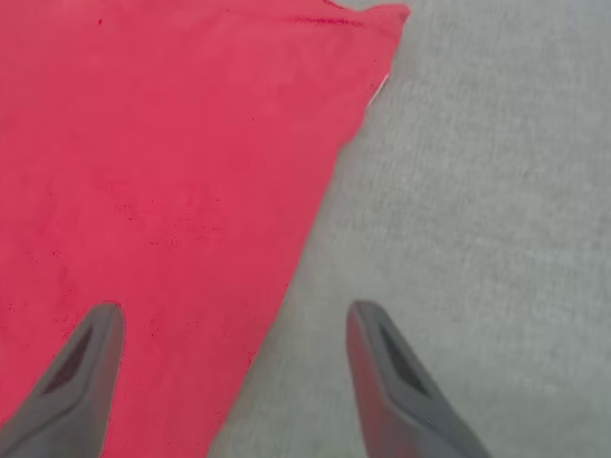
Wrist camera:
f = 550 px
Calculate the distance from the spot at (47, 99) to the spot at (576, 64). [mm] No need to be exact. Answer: I get 246 mm.
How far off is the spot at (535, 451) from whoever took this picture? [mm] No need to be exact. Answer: 195 mm.
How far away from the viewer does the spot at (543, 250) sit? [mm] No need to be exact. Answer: About 226 mm from the camera.
